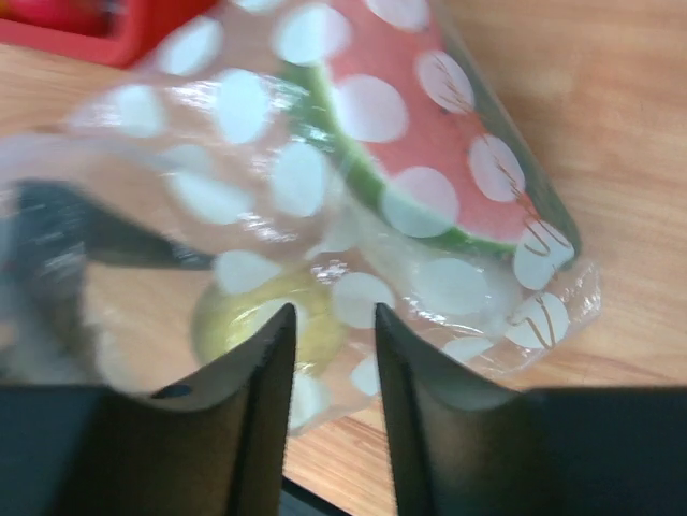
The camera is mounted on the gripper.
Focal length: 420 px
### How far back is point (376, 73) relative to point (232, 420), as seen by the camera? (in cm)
about 8.9 cm

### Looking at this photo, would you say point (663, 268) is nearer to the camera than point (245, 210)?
no

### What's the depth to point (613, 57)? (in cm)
about 19.9 cm

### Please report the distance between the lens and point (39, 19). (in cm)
about 26.7 cm

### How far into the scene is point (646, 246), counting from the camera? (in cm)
about 20.2 cm

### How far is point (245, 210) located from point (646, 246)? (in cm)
about 19.3 cm

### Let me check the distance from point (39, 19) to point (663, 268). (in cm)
about 39.3 cm

